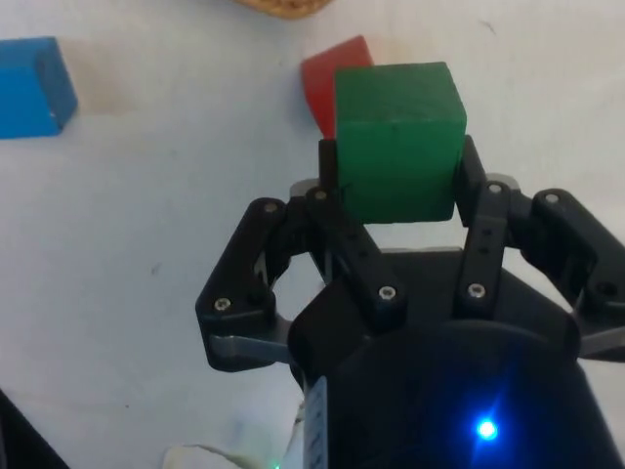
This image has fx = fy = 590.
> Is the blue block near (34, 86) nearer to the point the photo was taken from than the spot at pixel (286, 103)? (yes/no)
Yes.
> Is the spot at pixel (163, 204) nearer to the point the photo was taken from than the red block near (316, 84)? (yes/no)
No.
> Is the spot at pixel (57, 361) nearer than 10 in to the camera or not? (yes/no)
No.
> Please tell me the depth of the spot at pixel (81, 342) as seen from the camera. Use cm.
60.5 cm.
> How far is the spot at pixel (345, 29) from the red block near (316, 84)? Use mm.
54 mm.
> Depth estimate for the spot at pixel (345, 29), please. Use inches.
16.4 in.
